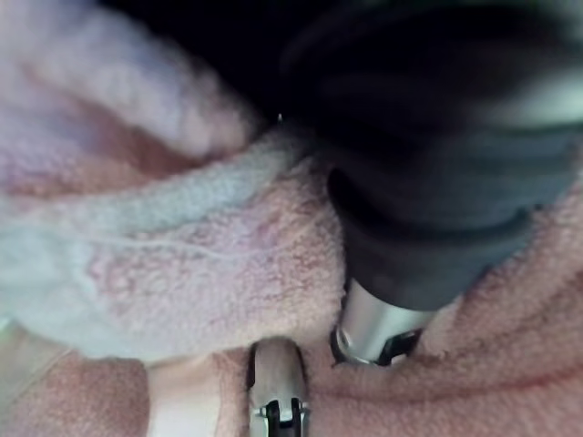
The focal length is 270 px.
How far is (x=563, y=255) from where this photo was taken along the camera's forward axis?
0.074 metres

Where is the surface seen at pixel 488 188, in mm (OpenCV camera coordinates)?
(46, -10, 68)

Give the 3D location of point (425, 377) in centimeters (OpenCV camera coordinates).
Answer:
(3.3, 3.9, 7.2)

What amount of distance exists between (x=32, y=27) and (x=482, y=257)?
0.471 feet

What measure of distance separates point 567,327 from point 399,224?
5.3 centimetres

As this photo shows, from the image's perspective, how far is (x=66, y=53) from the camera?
87mm

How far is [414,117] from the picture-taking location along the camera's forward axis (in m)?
0.068

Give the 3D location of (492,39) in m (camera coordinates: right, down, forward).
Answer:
(0.040, -0.039, 0.057)

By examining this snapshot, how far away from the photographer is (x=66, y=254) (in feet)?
0.276

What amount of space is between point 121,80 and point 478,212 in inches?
4.45

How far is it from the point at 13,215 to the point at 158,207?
0.137ft

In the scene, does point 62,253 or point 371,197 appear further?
point 62,253

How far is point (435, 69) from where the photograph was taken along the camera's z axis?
0.063m

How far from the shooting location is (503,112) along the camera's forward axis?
0.203ft

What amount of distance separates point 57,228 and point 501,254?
0.127m

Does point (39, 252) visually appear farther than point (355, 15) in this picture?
Yes

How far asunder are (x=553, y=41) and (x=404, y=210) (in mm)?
45

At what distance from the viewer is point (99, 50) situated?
88 millimetres

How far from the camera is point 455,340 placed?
0.071 m

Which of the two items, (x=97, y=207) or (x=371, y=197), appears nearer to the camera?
(x=371, y=197)

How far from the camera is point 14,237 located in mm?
81
